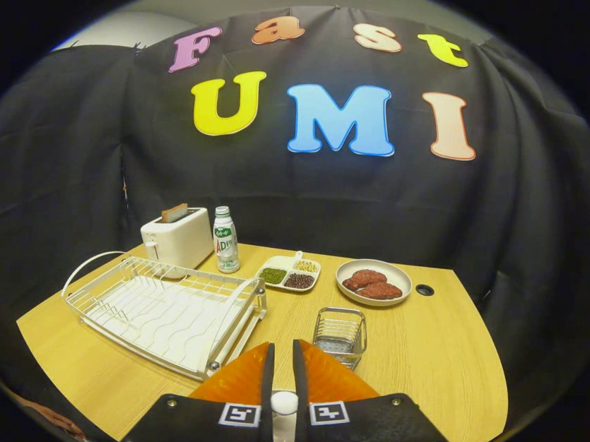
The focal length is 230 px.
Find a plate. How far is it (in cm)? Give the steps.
Location: (282, 263)
Edges: (262, 265), (317, 275)
Apparent span = √((317 - 262)² + (275 - 265)²) = 56 px
Actual span ≈ 15.8 cm
Distance = focal length × actual span / apparent span = 230 × 15.8 / 56 = 64.9 cm
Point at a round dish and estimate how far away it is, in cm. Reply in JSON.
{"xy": [389, 270], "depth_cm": 61.1}
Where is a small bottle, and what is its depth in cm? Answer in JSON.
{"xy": [222, 229], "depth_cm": 56.4}
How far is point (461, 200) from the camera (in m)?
0.60
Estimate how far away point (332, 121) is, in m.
0.62
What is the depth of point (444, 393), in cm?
22.8
